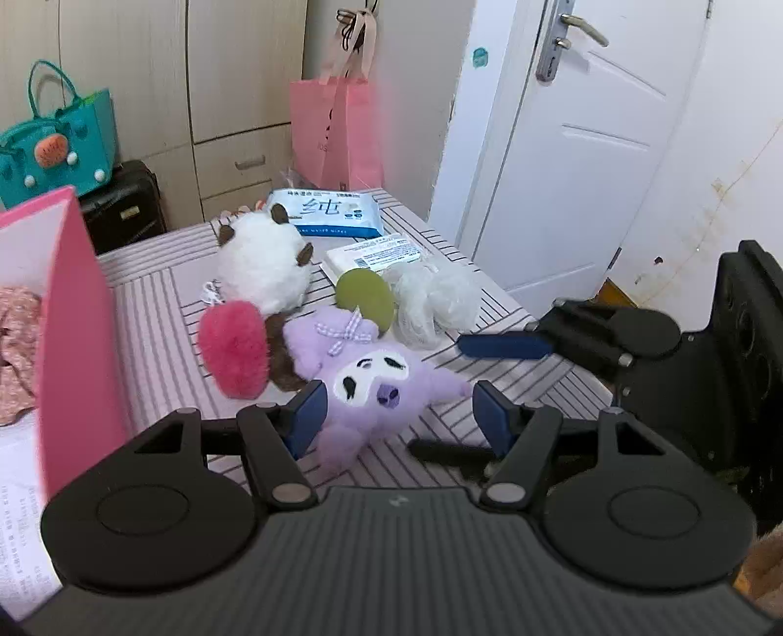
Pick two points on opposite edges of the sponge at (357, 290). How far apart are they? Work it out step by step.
Real span ≈ 4.7 cm
Edge pixels: (338, 279), (393, 312)
Span in pixels = √((393 − 338)² + (312 − 279)²) = 64 px
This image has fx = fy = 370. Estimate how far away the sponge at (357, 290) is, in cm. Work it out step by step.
Depth = focal length × real span / span in pixels = 370 × 4.7 / 64 = 27.2 cm
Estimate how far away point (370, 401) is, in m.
0.198
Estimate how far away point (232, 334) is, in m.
0.198
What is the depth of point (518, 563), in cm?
4.2
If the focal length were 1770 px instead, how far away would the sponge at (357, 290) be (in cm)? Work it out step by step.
Depth = focal length × real span / span in pixels = 1770 × 4.7 / 64 = 130.0 cm
